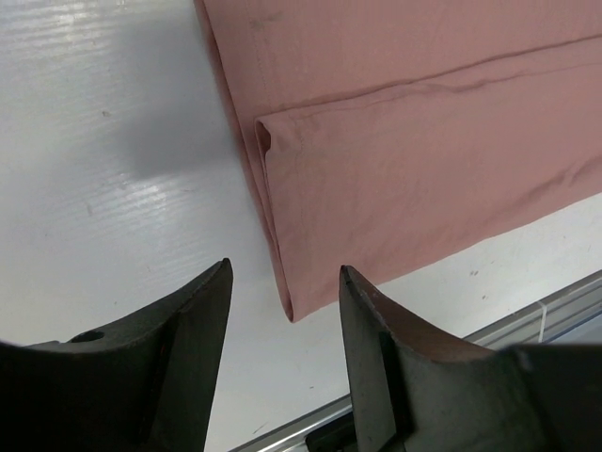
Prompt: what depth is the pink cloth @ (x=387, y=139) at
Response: 9.7 inches

